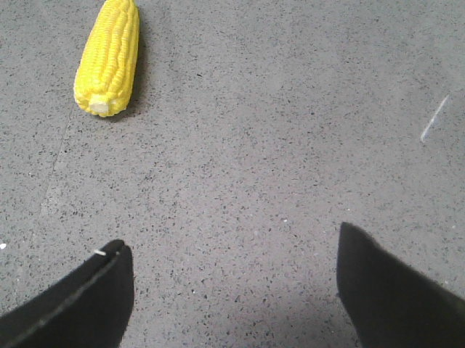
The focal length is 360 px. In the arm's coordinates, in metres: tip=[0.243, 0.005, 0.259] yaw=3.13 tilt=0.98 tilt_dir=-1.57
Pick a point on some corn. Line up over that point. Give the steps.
Corn: pixel (104, 79)
Spot straight below the gripper: (245, 346)
Error right in the image: about -0.116 m
Error up in the image: about 0.206 m
Image right, in the arm's axes = (cos(yaw), sin(yaw)) = (cos(3.13), sin(3.13)) = (-1.000, 0.012)
Image up, in the arm's axes = (-sin(yaw), cos(yaw)) = (-0.012, -1.000)
Move = error right * image right + error up * image up = -0.116 * (-1.000, 0.012) + 0.206 * (-0.012, -1.000) = (0.114, -0.207) m
New position = tip + move = (0.243, 0.005) + (0.114, -0.207) = (0.357, -0.202) m
Length of the move = sqrt(0.114^2 + (-0.207)^2) = 0.236 m
Already lined up (within 0.02 m)? 0.236 >= 0.02, so no
